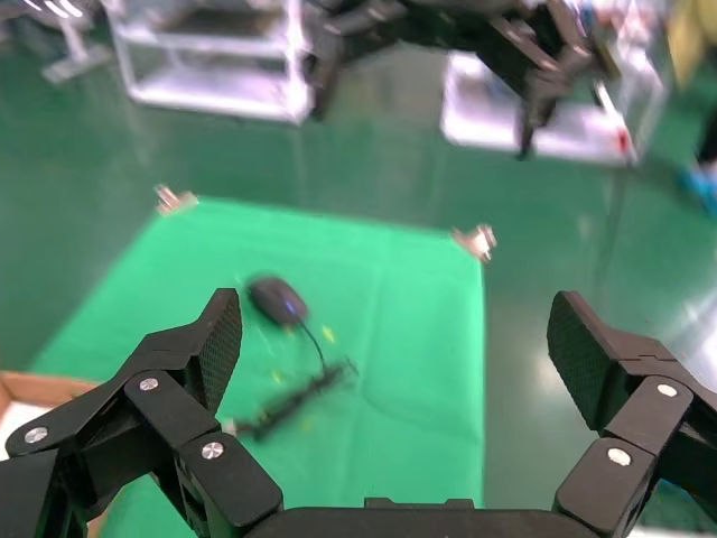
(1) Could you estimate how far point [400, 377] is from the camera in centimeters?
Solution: 62.7
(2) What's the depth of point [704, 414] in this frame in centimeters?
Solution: 10.2
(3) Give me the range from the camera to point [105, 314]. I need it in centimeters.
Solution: 68.4
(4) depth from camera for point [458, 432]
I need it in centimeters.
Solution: 57.7
